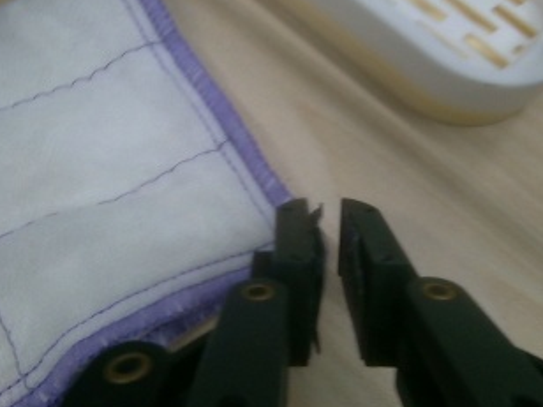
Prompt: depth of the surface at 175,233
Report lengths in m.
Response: 0.103 m

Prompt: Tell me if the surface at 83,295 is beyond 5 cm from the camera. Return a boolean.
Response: True

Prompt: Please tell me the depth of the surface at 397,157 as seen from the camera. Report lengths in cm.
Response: 13.0 cm

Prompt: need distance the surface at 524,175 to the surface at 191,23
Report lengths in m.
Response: 0.133 m

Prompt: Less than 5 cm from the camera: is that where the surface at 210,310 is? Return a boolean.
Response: False

